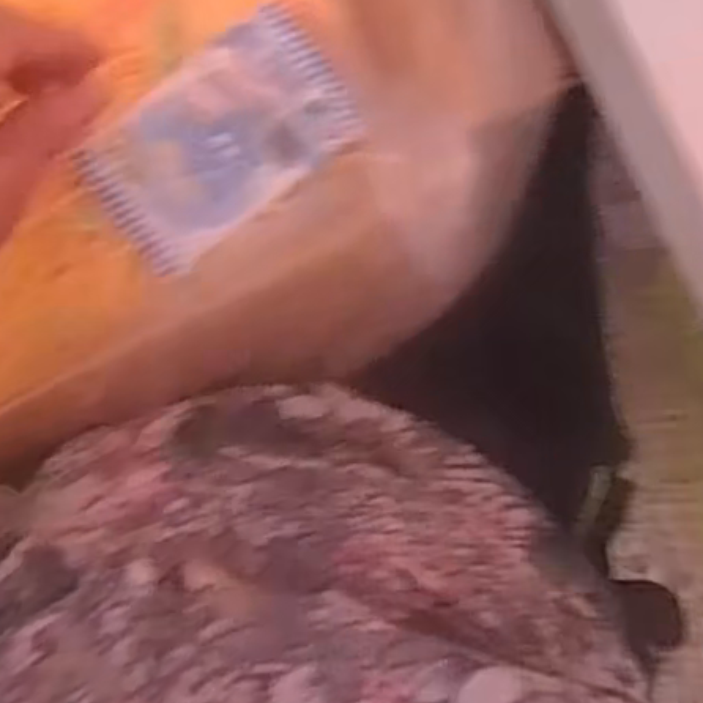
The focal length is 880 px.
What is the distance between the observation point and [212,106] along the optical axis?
0.349 meters

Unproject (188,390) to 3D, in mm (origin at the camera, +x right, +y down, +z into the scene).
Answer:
(-60, 13, 326)

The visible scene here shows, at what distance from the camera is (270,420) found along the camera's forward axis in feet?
1.167

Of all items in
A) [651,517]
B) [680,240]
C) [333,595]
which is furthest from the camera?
[651,517]

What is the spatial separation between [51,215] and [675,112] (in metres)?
0.250

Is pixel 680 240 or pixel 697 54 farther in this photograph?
pixel 680 240

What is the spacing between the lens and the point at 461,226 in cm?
32.0

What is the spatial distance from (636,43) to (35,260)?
9.98 inches

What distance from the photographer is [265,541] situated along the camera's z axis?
11.34 inches

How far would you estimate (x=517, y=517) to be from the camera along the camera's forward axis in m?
0.379

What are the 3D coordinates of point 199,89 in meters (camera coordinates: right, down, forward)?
(-0.063, -0.109, 0.348)

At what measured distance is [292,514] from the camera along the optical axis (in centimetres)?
30.8

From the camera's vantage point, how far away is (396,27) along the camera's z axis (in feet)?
1.039

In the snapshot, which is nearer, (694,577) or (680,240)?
(680,240)

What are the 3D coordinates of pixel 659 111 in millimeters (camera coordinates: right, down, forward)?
(120, -94, 333)

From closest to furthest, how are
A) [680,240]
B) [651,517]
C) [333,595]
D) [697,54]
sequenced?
[333,595] < [697,54] < [680,240] < [651,517]

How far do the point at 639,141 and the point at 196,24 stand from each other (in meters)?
0.192

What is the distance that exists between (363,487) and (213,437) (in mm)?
62

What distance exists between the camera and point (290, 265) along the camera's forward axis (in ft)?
1.011

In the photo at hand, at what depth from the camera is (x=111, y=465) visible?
317 mm

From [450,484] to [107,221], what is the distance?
0.178 metres

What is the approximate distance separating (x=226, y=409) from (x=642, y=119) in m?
0.203

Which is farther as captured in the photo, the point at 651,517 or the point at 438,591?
the point at 651,517
